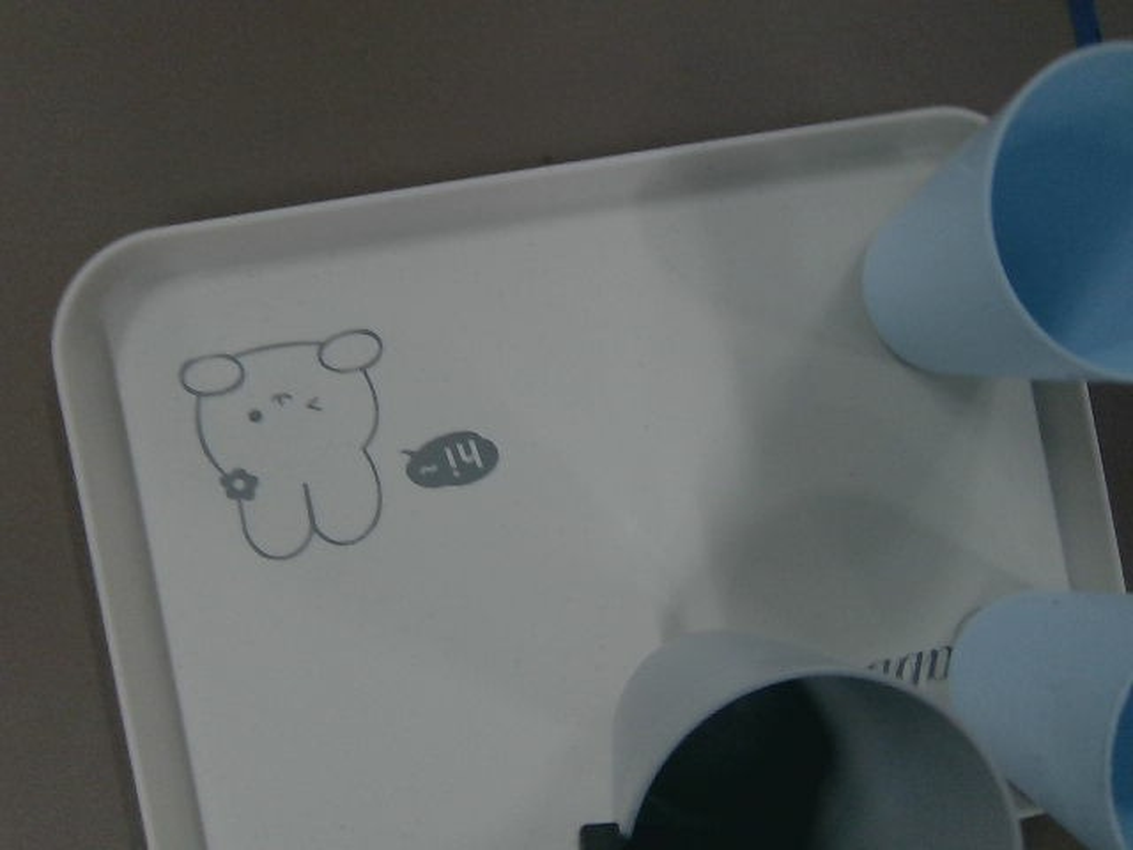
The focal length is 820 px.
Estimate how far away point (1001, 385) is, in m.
0.275
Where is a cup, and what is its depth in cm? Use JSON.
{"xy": [1040, 673], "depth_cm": 22.1}
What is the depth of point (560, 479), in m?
0.258
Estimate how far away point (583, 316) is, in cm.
26.1
